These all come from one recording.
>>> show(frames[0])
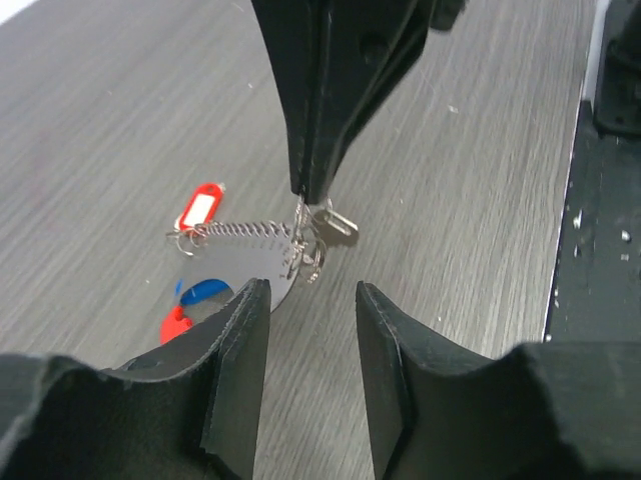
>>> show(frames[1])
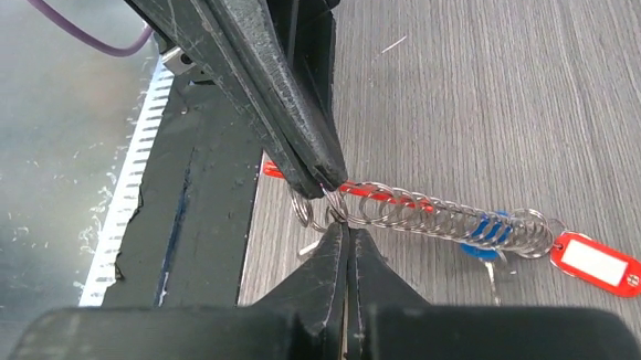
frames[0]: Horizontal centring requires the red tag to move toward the right.
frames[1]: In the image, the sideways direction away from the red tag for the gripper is left.
